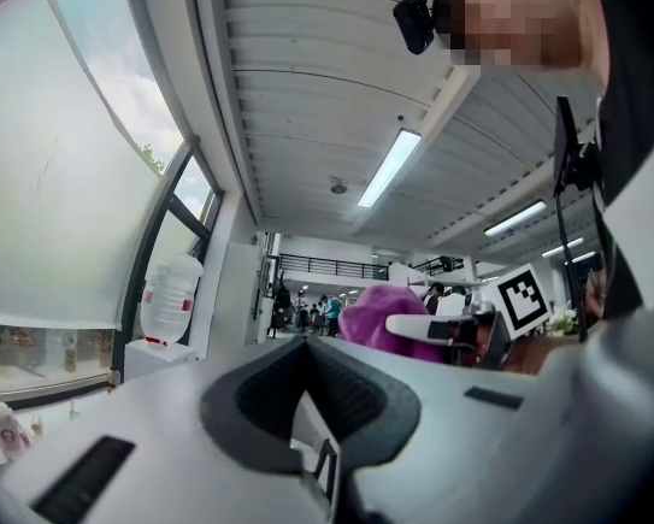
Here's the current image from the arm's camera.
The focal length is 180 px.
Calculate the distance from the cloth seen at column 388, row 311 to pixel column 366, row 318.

0.03 meters.

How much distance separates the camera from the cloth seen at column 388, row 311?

0.25 meters.

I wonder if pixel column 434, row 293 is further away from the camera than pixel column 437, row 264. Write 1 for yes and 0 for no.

0

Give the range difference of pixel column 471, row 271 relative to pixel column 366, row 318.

3.81 meters.

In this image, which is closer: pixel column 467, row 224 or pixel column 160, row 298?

Pixel column 160, row 298.

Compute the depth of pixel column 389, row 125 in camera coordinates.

1.49 meters.

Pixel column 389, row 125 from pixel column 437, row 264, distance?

4.18 meters.

